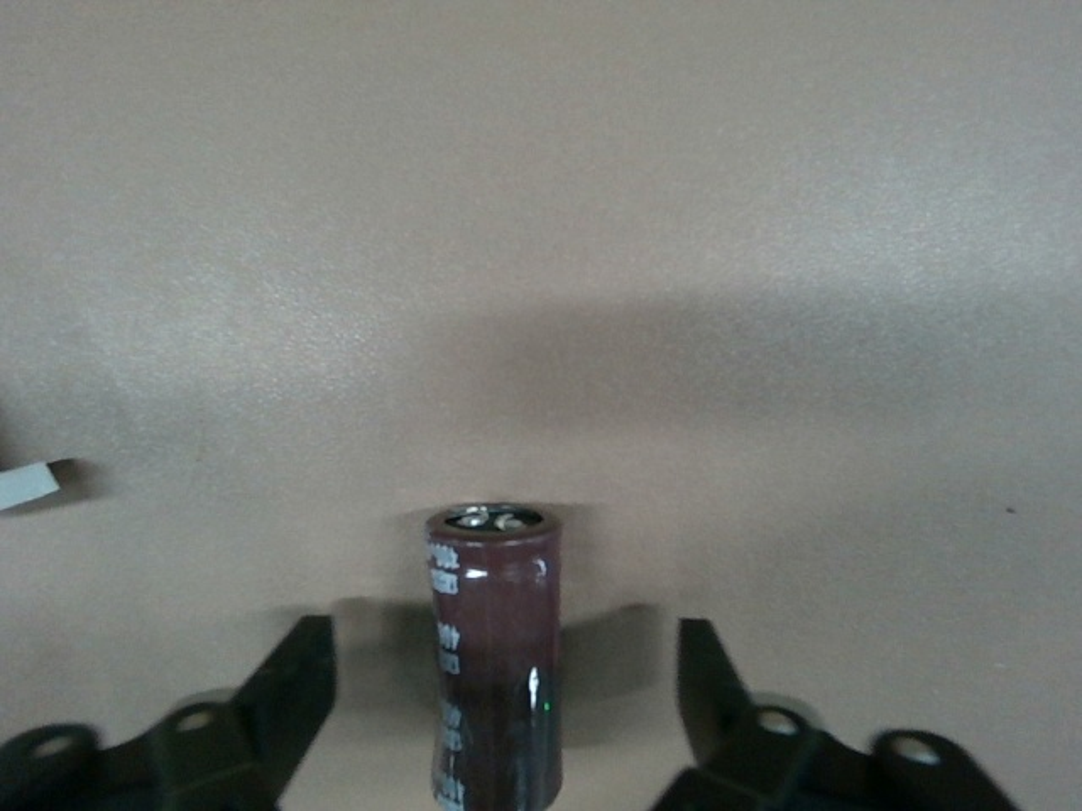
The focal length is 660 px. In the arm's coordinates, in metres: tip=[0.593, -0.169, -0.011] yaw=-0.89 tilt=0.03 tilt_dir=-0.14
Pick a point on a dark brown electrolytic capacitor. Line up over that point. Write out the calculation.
Dark brown electrolytic capacitor: at (492, 651)
Where the gripper would land: (505, 660)
Error right in the picture: about -0.001 m
Error up in the picture: about 0.018 m
Picture right, in the arm's axes = (cos(yaw), sin(yaw)) = (cos(-0.89), sin(-0.89)) = (0.629, -0.777)
Picture up, in the arm's axes = (-sin(yaw), cos(yaw)) = (0.777, 0.629)
Move = error right * picture right + error up * picture up = -0.001 * (0.629, -0.777) + 0.018 * (0.777, 0.629) = (0.013, 0.012) m
New position = tip + move = (0.593, -0.169) + (0.013, 0.012) = (0.606, -0.157) m
Length of the move = sqrt(0.013^2 + 0.012^2) = 0.018 m
Lined up before the move (within 0.02 m)? 0.018 < 0.02, so yes
